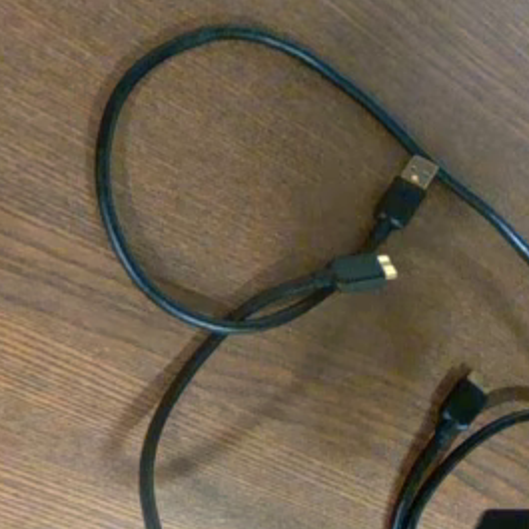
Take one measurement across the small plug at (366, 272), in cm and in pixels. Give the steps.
Real span ≈ 3.0 cm
Edges: (328, 272), (396, 272)
Span in pixels = 396 - 328 = 68 px
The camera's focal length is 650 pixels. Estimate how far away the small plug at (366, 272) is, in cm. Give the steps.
Distance = focal length * real span / span in pixels = 650 * 3.0 / 68 = 28.7 cm
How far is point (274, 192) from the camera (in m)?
0.271
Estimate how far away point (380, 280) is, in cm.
28.1
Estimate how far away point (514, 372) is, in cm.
32.2
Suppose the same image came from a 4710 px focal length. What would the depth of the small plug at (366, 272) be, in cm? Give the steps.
Distance = focal length * real span / span in pixels = 4710 * 3.0 / 68 = 207.8 cm
